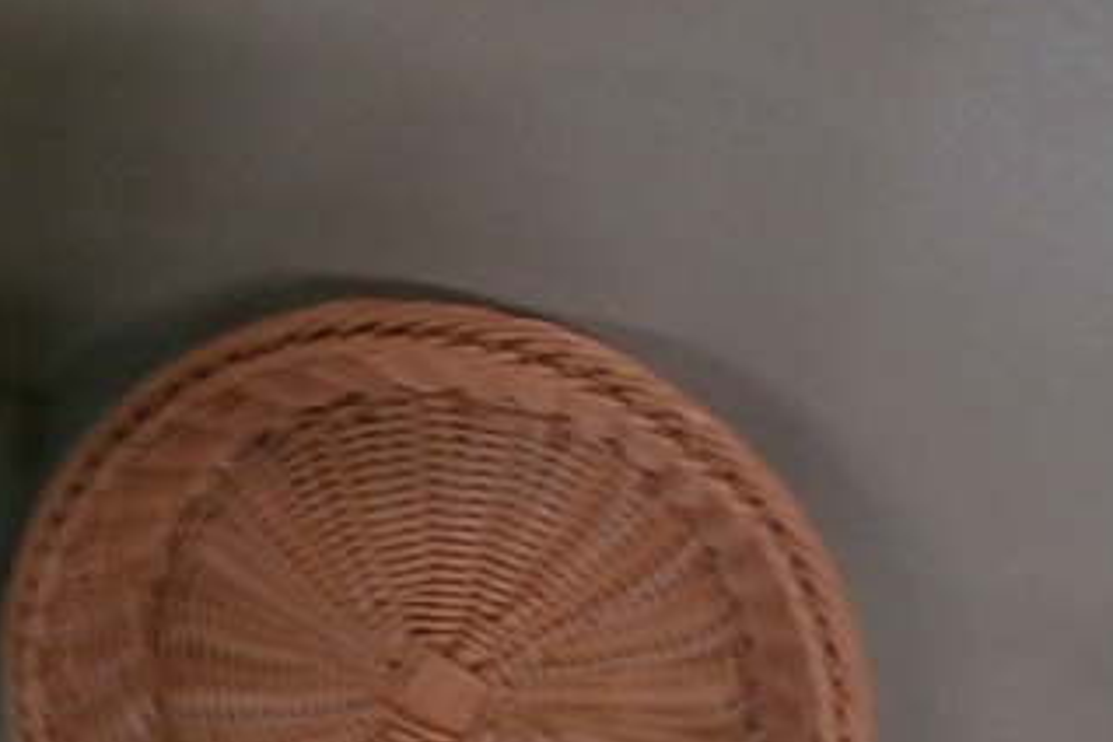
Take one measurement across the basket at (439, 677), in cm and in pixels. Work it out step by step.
Physical size: about 28.9 cm
Opposite edges: (8, 693), (869, 693)
Size in pixels = 869 - 8 = 861 px
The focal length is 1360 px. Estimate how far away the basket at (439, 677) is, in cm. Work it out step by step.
Depth = focal length * physical size / size in pixels = 1360 * 28.9 / 861 = 45.6 cm
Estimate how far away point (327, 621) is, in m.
0.48
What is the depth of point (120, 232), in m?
0.46
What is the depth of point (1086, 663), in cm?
47.6
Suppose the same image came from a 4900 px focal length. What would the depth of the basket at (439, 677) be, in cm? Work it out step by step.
Depth = focal length * physical size / size in pixels = 4900 * 28.9 / 861 = 164.5 cm
